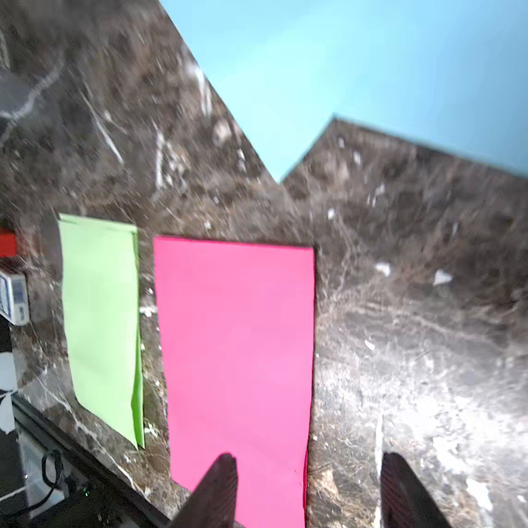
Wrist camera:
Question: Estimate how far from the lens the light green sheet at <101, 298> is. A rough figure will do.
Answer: 13 inches or so.

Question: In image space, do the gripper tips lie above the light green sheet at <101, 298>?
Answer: No.

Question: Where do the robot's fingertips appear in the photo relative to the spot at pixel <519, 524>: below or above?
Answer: The robot's fingertips appear above the spot at pixel <519, 524> in the photo.

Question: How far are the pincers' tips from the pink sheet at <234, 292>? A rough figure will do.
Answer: 6 inches in a straight line.

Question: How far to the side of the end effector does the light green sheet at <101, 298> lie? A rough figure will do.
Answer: I'd say 8 inches left.

